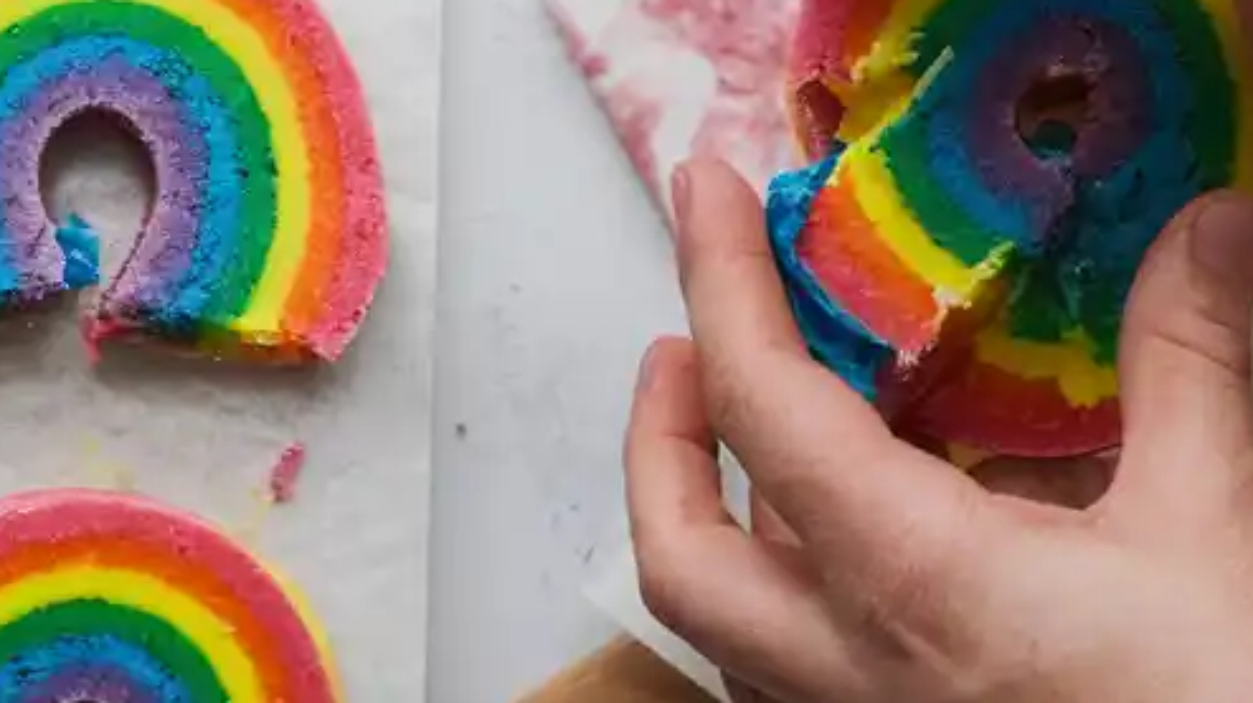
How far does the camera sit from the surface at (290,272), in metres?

0.692 m

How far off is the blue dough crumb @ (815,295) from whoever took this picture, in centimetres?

66.1 cm

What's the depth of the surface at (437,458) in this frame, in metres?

0.705 m

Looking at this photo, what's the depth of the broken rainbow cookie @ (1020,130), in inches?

26.9 in

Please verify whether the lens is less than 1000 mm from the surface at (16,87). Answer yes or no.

yes

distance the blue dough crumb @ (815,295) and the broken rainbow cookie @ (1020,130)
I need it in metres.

0.047 m

